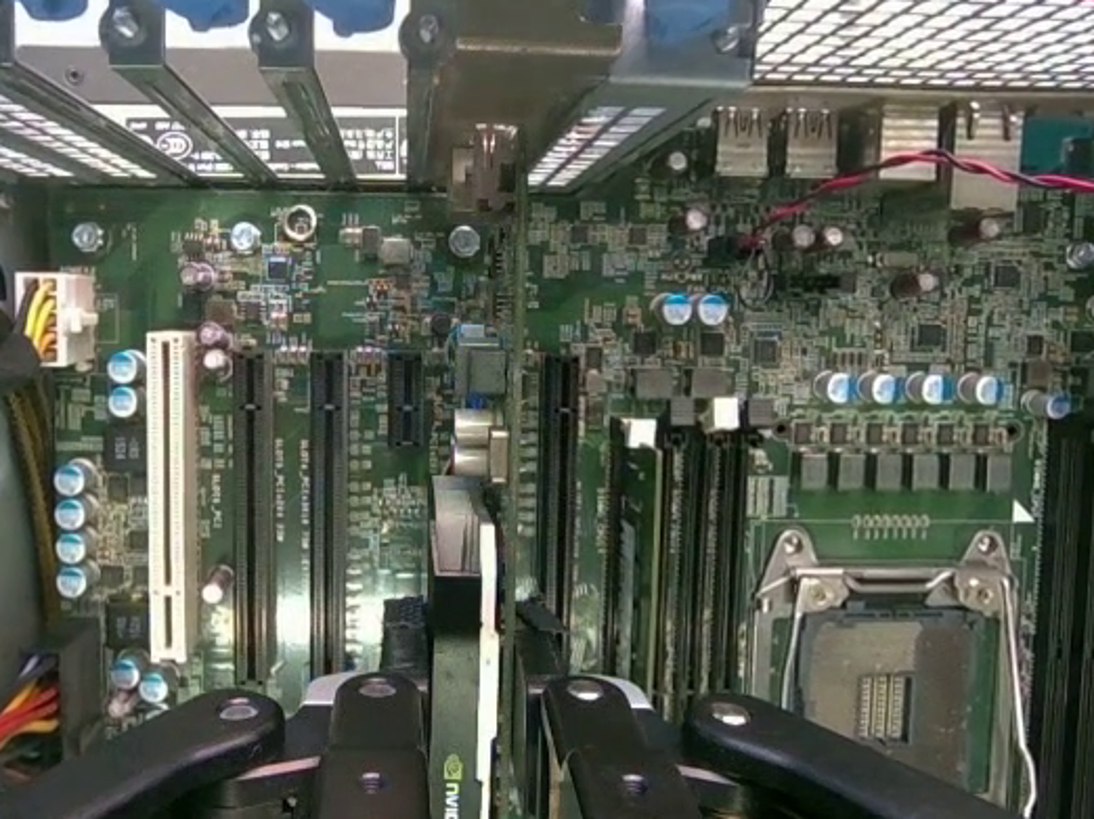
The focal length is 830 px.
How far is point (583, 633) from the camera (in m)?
0.227
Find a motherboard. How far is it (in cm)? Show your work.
Location: (753, 419)
Edges: (57, 389), (1049, 475)
Size in the image = √((1049 − 57)² + (475 − 389)²) = 996 px
Real size ≈ 27.5 cm
Depth = focal length × real size ÷ size in the image = 830 × 27.5 ÷ 996 = 22.9 cm
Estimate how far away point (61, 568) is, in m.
0.217
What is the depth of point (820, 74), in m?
0.178
